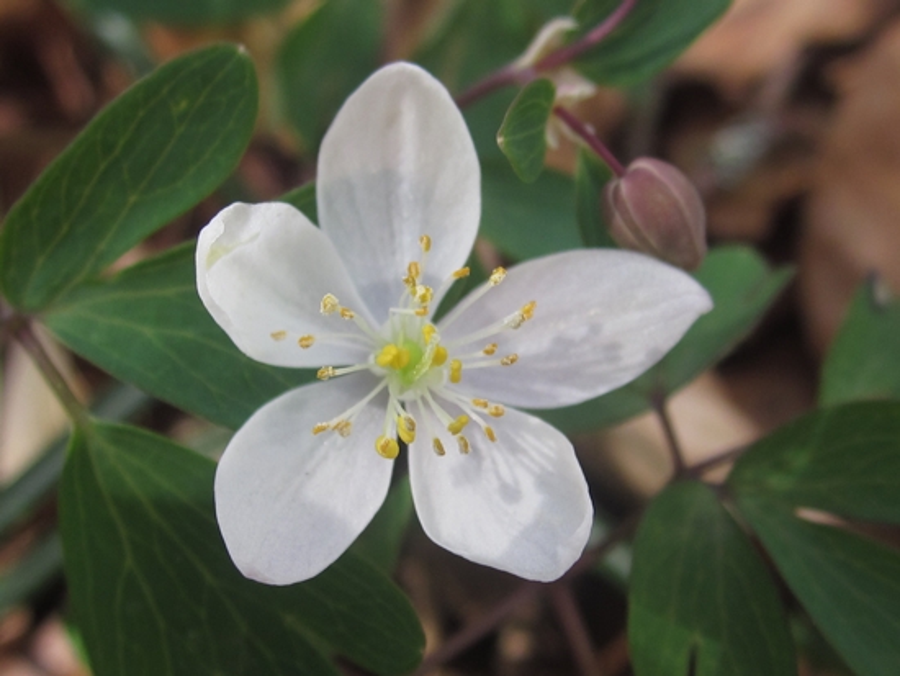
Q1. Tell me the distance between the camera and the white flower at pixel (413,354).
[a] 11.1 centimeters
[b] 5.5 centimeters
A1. b

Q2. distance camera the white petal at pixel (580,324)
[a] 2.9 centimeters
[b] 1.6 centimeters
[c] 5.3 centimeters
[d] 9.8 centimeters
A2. c

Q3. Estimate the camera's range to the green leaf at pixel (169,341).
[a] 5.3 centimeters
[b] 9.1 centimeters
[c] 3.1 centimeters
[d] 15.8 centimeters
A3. a

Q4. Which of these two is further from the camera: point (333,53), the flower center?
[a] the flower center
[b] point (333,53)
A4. b

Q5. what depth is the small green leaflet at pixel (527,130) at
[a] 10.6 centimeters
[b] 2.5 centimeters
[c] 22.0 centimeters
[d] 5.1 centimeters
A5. d

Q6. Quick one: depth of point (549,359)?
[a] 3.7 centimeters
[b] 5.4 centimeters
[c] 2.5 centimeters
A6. b

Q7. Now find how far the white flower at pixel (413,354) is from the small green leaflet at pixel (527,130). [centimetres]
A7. 1.0 centimeters

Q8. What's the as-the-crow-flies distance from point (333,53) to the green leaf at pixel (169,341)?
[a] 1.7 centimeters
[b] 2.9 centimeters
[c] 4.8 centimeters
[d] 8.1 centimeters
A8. b

